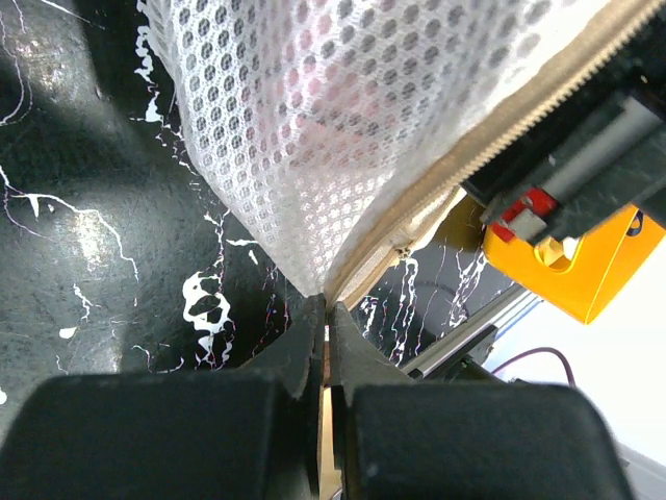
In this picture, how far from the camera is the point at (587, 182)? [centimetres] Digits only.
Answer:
10.4
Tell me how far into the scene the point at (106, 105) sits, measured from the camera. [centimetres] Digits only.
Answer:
14.2
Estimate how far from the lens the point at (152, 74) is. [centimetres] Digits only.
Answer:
14.8
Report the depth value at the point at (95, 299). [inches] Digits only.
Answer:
6.7
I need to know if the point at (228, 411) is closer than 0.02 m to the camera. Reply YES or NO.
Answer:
NO.
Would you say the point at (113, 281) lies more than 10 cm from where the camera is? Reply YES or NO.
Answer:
YES.
